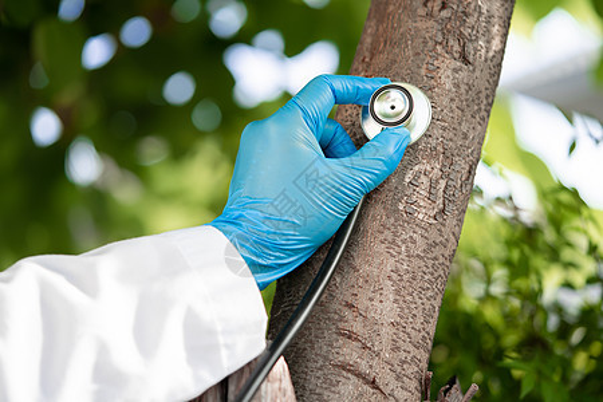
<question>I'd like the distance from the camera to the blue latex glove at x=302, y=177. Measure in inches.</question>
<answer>20.3 in</answer>
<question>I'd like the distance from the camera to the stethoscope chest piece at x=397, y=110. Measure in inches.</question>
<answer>20.8 in</answer>
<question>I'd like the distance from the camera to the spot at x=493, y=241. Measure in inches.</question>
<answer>29.6 in</answer>
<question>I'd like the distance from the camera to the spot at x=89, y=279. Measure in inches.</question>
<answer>18.3 in</answer>
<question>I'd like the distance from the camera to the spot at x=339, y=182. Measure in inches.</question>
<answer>20.0 in</answer>
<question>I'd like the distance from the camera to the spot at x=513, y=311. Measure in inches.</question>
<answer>28.5 in</answer>
